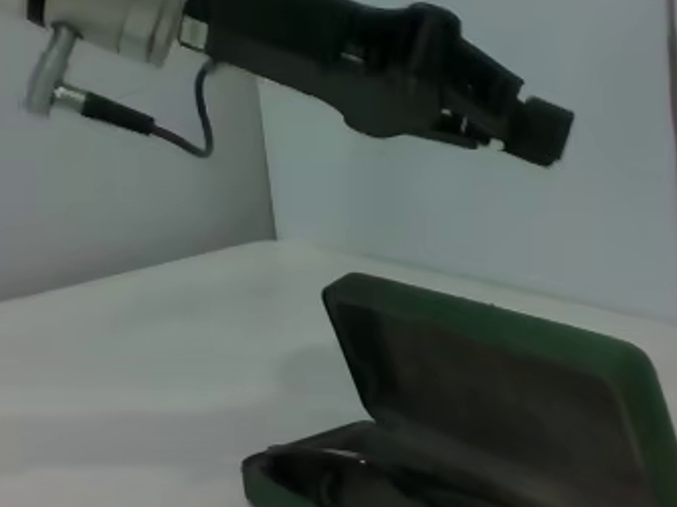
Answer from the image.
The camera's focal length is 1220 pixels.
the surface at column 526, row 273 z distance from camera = 28.9 in
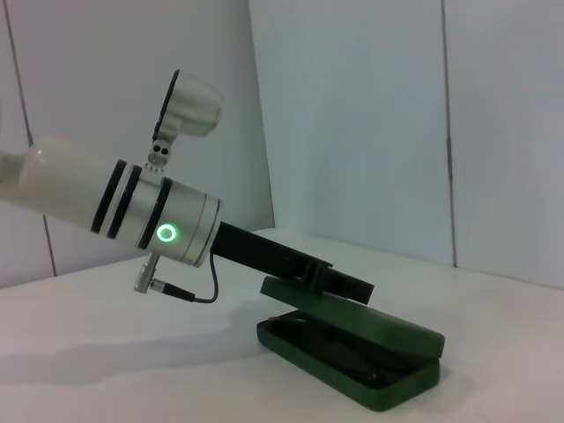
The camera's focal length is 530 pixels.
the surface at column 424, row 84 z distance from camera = 24.2 in
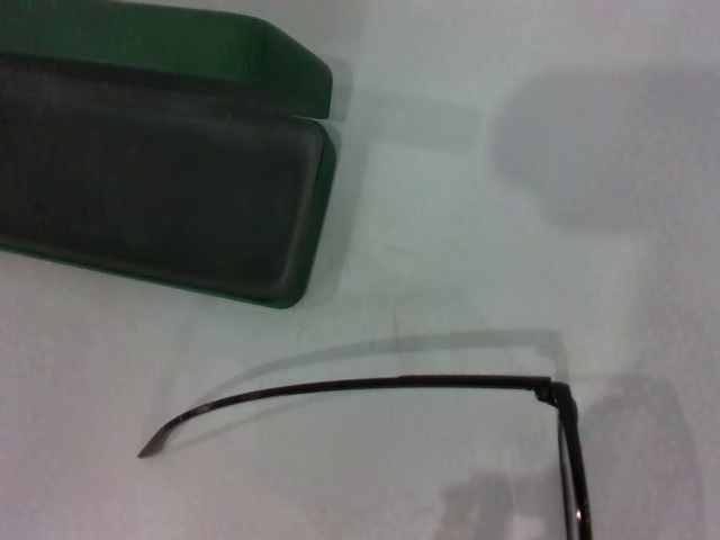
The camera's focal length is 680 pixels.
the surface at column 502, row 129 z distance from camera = 10.0 in
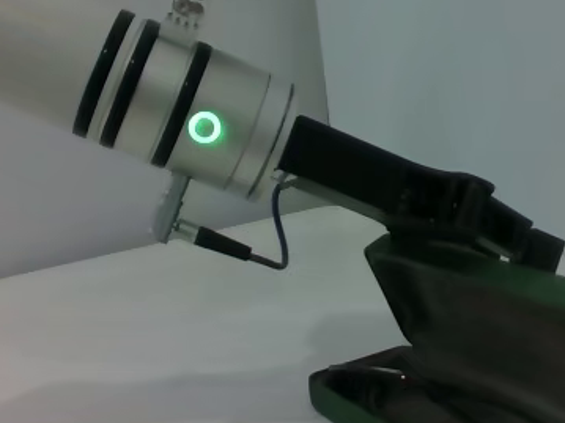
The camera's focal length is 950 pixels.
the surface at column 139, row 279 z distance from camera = 29.4 in
